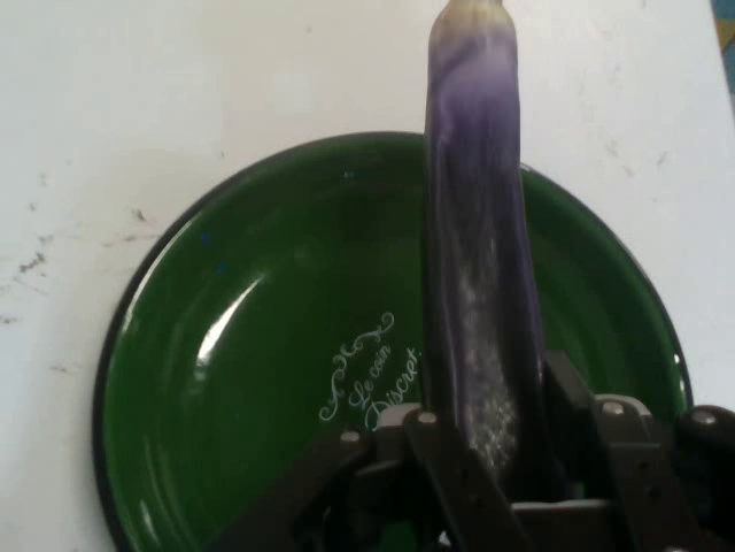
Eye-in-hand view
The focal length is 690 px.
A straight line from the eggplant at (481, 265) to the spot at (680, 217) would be 191 millimetres long.
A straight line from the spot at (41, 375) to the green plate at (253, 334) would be 87 millimetres long.
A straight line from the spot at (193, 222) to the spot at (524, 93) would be 180 millimetres long.
